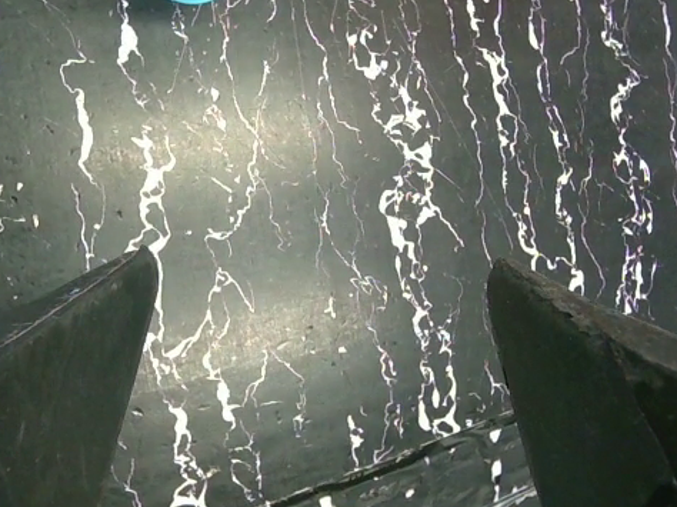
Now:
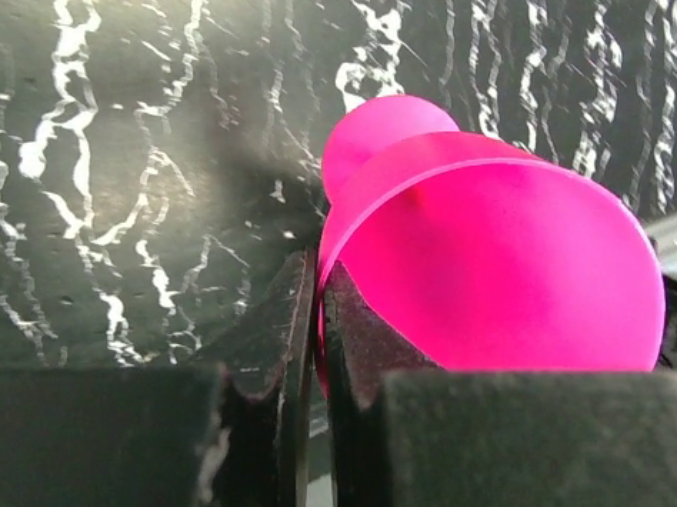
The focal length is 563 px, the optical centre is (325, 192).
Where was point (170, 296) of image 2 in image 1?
[231, 409]
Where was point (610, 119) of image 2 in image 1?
[649, 230]
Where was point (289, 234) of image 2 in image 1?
[342, 349]
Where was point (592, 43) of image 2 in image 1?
[617, 161]
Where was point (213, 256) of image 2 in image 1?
[271, 370]
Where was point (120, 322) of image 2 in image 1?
[185, 434]
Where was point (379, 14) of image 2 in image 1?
[412, 147]
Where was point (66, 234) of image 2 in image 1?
[141, 347]
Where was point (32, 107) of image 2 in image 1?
[119, 235]
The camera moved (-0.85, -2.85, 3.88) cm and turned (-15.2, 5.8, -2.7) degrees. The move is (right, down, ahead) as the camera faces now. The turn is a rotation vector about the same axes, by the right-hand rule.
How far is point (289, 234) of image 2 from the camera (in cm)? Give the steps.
Same point in image 1: (342, 349)
Lens distortion: small
Corrected for the turn = (342, 349) rotated by (15.2, -5.8, 2.7) degrees = (281, 195)
Parallax in y = 195 - 234 = -39 px
Pixels from centre = 195 - 192 = 3 px
Depth = (focal length * move down - pixels from centre * move ahead) / parallax = (563 * (-2.85) - 3 * 3.88) / (-39) = (-1604.55 - 11.64) / (-39) = -1616.19 / (-39) = 41.4 cm
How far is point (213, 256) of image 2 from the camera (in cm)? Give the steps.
Same point in image 1: (271, 370)
Lens distortion: small
Corrected for the turn = (271, 370) rotated by (15.2, -5.8, 2.7) degrees = (212, 213)
Parallax in y = 213 - 256 = -43 px
Pixels from centre = 213 - 192 = 21 px
Depth = (focal length * move down - pixels from centre * move ahead) / parallax = (563 * (-2.85) - 21 * 3.88) / (-43) = (-1604.55 - 81.48) / (-43) = -1686.03 / (-43) = 39.2 cm
